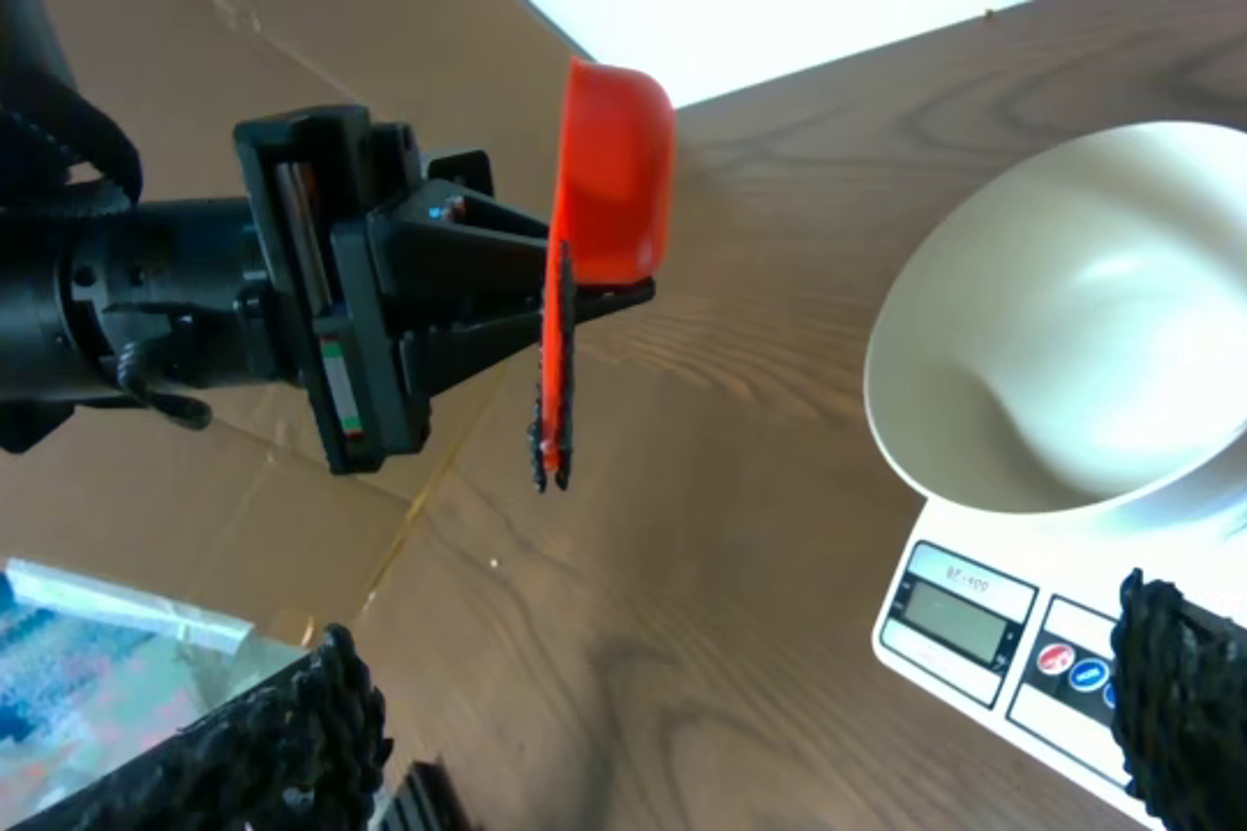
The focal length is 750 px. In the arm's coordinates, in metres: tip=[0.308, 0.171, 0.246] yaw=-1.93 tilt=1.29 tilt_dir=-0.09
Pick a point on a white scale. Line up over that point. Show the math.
White scale: at (998, 612)
Where the gripper would land: below the picture
Offset right in the picture: about -0.047 m
Offset up in the picture: about 0.119 m
Picture right, in the arm's axes = (cos(yaw), sin(yaw)) = (cos(-1.93), sin(-1.93)) = (-0.352, -0.936)
Picture up, in the arm's axes = (-sin(yaw), cos(yaw)) = (0.936, -0.352)
Move = offset right * picture right + offset up * picture up = -0.047 * (-0.352, -0.936) + 0.119 * (0.936, -0.352) = (0.128, 0.002) m
Goal = tip + move = (0.308, 0.171) + (0.128, 0.002) = (0.436, 0.173) m
Distance to move = sqrt(0.128^2 + 0.002^2) = 0.128 m
Lined up to begin with (within 0.02 m)? 0.128 >= 0.02, so no
